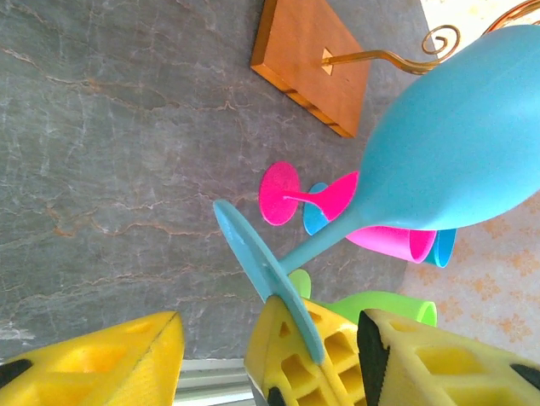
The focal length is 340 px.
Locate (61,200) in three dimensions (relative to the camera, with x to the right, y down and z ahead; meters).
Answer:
(-0.139, -0.002, 0.220)

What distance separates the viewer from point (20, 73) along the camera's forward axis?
0.642 feet

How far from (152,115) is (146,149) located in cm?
2.8

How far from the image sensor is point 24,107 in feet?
0.653

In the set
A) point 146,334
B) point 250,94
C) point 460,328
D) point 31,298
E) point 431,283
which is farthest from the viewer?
point 431,283

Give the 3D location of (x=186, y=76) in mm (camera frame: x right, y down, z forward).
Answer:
(-70, -107, 282)

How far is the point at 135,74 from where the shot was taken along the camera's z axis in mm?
248

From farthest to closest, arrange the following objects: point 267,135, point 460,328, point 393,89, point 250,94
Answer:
point 460,328, point 393,89, point 267,135, point 250,94

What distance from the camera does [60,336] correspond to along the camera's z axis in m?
0.230

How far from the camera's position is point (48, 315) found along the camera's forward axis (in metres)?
0.223

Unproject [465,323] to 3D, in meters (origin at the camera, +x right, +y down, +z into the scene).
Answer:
(0.440, 0.271, 0.752)

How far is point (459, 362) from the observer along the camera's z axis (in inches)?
2.74

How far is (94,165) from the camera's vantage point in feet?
0.768

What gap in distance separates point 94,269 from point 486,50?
0.267 m

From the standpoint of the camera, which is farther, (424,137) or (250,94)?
(250,94)

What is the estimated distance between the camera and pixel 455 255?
810mm

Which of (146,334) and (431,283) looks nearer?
(146,334)

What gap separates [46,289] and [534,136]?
0.917ft

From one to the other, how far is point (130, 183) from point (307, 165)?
0.241m

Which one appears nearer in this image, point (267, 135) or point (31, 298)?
point (31, 298)

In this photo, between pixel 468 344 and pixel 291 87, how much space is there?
330 millimetres

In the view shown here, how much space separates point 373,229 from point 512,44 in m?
0.171

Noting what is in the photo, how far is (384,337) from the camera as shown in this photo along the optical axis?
74 millimetres
